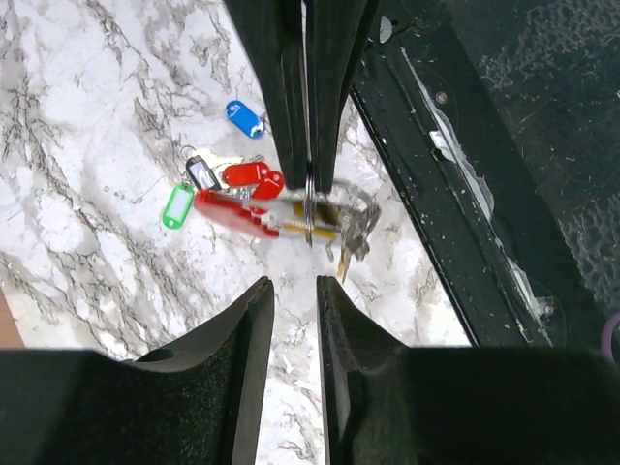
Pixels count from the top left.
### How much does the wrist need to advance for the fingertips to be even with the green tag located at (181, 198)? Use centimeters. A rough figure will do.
20 centimetres ahead.

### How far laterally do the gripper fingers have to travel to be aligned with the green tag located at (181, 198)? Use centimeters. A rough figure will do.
13 centimetres to the left.

